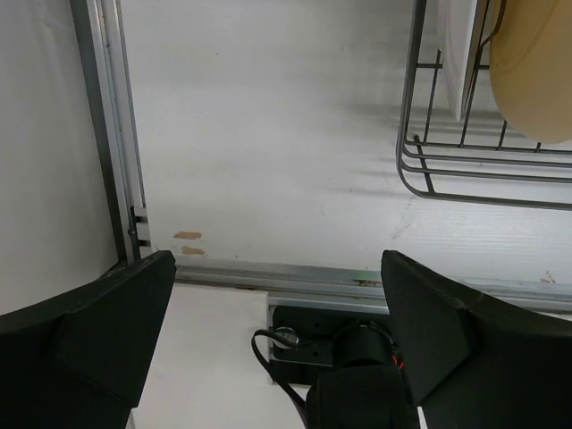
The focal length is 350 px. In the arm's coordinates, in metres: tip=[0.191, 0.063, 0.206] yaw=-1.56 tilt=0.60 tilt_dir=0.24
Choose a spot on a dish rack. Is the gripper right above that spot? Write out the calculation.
Dish rack: at (475, 160)
Going straight down, the gripper lands at: (313, 174)
Error right in the picture ~ 0.140 m
Error up in the picture ~ 0.016 m
Picture right, in the arm's axes = (cos(yaw), sin(yaw)) = (cos(-1.56), sin(-1.56)) = (0.011, -1.000)
Picture up, in the arm's axes = (-sin(yaw), cos(yaw)) = (1.000, 0.011)
Move = error right * picture right + error up * picture up = 0.140 * (0.011, -1.000) + 0.016 * (1.000, 0.011) = (0.018, -0.140) m
New position = tip + move = (0.191, 0.063) + (0.018, -0.140) = (0.209, -0.077) m
Distance to move = sqrt(0.018**2 + (-0.140)**2) = 0.141 m
Lined up (within 0.02 m)? 0.141 >= 0.02, so no
